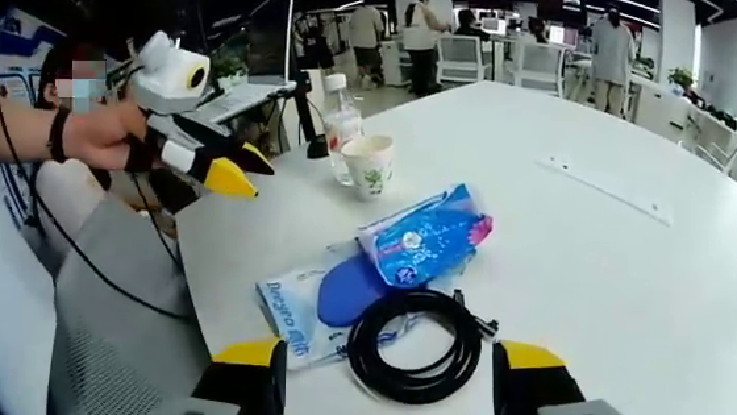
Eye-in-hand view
Question: How far should the jaws open to grab the paper cup?
Answer: About 59 mm across.

Question: I'd like the distance from the camera to the paper cup.
Answer: The camera is 357 mm from the paper cup.

